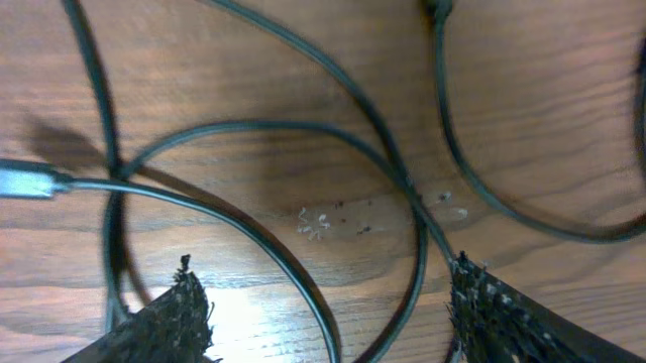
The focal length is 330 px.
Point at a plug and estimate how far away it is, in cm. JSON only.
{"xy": [30, 179], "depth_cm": 13.5}
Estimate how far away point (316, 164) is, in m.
0.153
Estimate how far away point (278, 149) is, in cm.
15.1
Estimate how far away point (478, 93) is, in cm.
16.3
